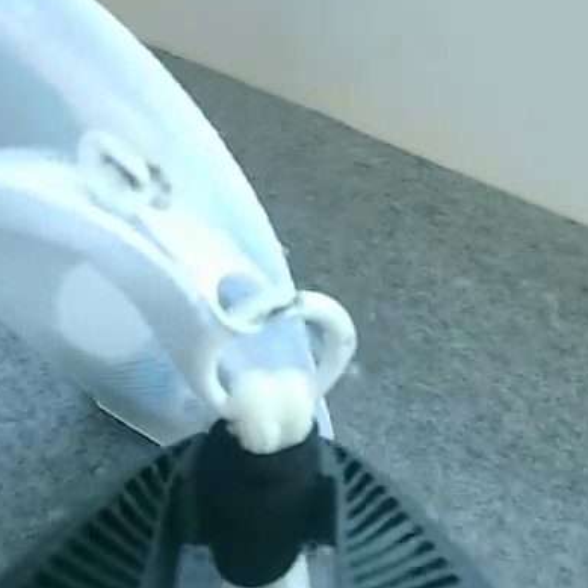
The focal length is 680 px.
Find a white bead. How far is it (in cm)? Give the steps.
Location: (265, 405)
Edge pixels: (225, 415), (313, 410)
Apparent size = √((313 − 225)² + (415 − 410)²) = 88 px
True size ≈ 1.5 cm
Depth = focal length × true size ÷ apparent size = 680 × 1.5 ÷ 88 = 11.6 cm
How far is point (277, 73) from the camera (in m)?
0.566
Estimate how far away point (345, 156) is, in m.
0.495
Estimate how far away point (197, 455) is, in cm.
12.1
